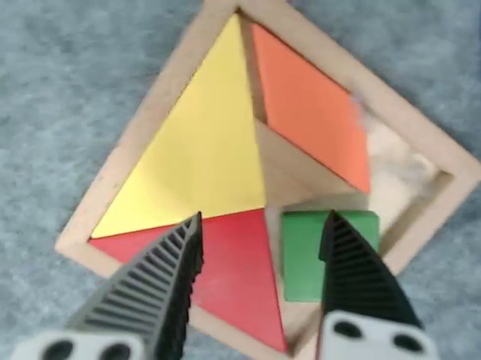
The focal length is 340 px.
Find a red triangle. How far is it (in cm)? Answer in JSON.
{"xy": [234, 288], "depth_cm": 14.2}
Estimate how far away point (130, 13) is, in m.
0.121
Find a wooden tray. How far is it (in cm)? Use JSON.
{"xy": [413, 208], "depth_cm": 13.7}
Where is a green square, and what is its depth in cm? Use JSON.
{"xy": [303, 226], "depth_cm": 13.2}
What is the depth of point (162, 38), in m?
0.123
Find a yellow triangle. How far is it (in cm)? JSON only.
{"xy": [199, 164], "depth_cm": 12.6}
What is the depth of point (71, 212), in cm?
14.0
